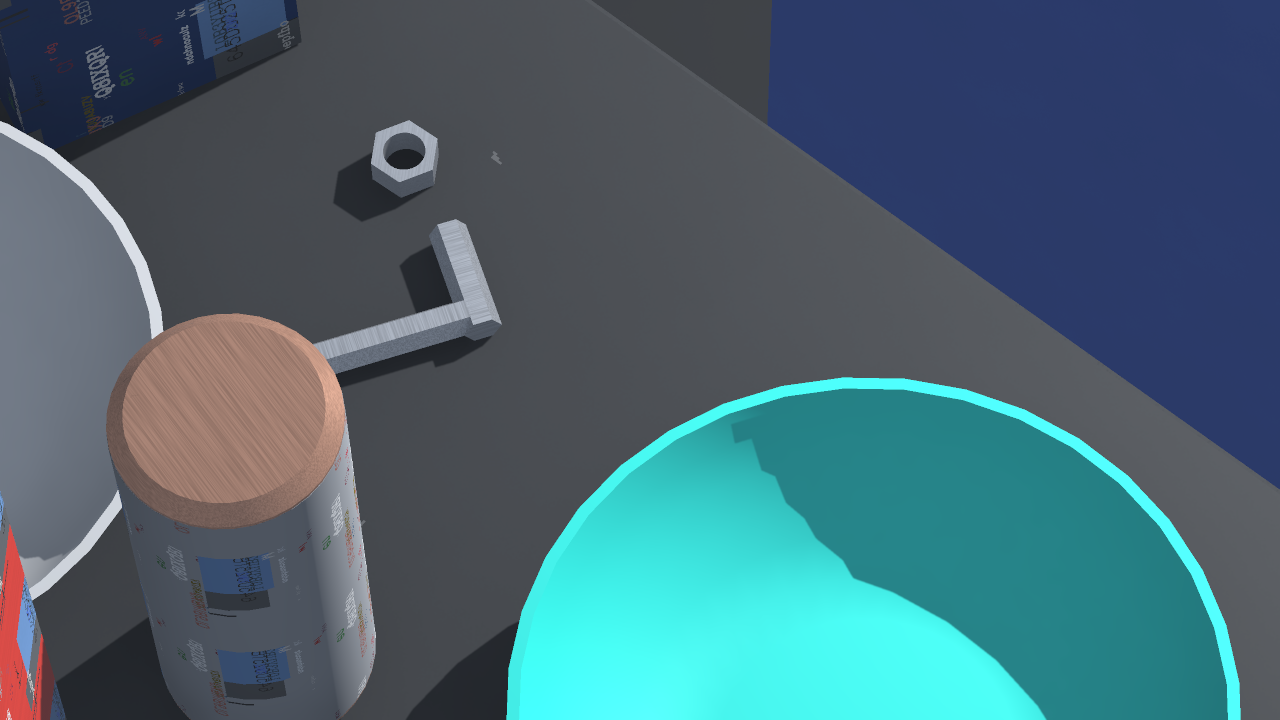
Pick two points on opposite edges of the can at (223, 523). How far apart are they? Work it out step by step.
Actual size ≈ 5.2 cm
Endpoints: (129, 536), (357, 506)
Size in pixels = sqrt((357 - 129)^2 + (536 - 506)^2) = 230 px
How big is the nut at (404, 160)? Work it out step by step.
Actual size ≈ 2.0 cm
Endpoints: (399, 196), (410, 121)
Size in pixels = sqrt((410 - 399)^2 + (196 - 121)^2) = 76 px
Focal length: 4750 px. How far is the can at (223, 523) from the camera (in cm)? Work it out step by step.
Distance from the camera = focal length * actual size / size in pixels = 4750 * 5.2 / 230 = 107.4 cm
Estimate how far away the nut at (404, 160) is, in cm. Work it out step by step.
Distance from the camera = focal length * actual size / size in pixels = 4750 * 2.0 / 76 = 125.0 cm
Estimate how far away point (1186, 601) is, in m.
1.139
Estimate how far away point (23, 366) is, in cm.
120.0
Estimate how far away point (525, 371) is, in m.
1.204
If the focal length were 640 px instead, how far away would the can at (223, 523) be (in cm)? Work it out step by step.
Distance from the camera = focal length * actual size / size in pixels = 640 * 5.2 / 230 = 14.5 cm
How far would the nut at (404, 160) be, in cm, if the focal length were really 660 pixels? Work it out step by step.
Distance from the camera = focal length * actual size / size in pixels = 660 * 2.0 / 76 = 17.4 cm
